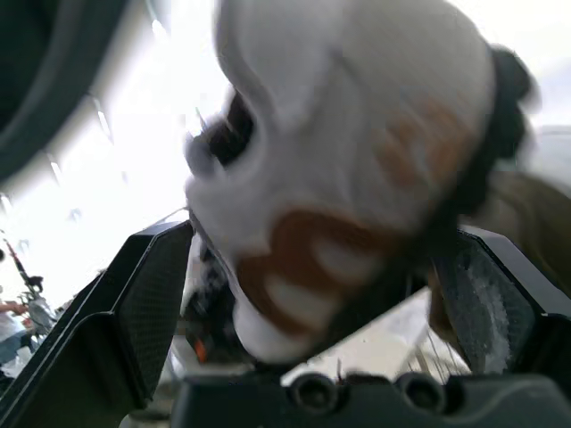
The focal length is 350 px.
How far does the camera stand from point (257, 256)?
9.0 cm

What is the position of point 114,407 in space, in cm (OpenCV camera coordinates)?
(-3.4, 3.8, 6.7)

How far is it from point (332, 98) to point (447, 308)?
6.1cm

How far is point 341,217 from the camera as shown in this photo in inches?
3.19

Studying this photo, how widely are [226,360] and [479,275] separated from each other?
0.175 m

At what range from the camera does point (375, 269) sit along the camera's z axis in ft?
0.294

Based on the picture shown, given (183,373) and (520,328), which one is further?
(183,373)

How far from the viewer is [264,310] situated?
9.8 centimetres

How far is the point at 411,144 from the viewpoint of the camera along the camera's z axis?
3.04 inches

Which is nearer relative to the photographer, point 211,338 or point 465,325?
point 465,325

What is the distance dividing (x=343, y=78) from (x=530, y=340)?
0.062 metres

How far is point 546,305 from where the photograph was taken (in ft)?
0.202

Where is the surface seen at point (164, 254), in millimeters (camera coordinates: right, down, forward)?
(-29, 9, 81)

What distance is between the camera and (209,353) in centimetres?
20.6

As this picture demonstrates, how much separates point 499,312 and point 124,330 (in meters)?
0.074

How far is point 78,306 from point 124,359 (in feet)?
0.045

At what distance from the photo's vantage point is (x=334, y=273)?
0.089 meters

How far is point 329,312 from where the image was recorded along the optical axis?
0.320 feet

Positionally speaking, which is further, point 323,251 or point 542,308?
point 323,251

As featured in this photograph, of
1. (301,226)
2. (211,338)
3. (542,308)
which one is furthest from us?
(211,338)

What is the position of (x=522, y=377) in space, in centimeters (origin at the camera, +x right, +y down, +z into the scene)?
(3.2, 2.2, 4.6)

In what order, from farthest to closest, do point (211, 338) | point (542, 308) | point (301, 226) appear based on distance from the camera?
point (211, 338)
point (301, 226)
point (542, 308)
